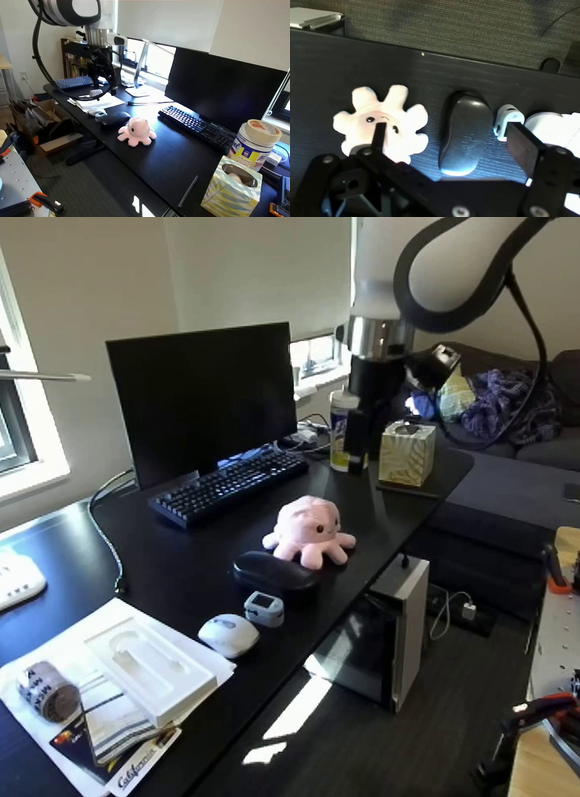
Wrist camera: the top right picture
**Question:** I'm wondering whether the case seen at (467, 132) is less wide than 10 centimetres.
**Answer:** Yes

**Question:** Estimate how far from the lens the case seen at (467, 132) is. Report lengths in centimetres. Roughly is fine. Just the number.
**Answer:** 39

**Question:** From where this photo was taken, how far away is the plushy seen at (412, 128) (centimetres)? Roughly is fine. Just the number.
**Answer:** 40

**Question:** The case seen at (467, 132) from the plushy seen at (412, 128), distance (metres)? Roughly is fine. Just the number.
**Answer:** 0.10

